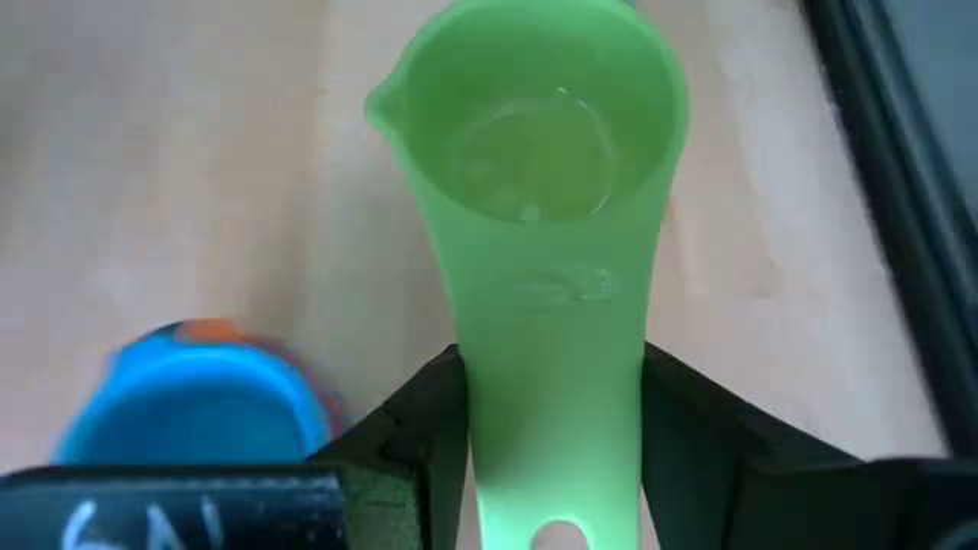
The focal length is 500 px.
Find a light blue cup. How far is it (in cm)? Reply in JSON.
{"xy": [199, 404], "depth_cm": 16.1}
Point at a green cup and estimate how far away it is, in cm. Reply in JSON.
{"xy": [527, 109], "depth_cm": 13.3}
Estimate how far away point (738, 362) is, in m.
0.234
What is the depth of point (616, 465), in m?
0.092
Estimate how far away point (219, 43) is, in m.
0.270
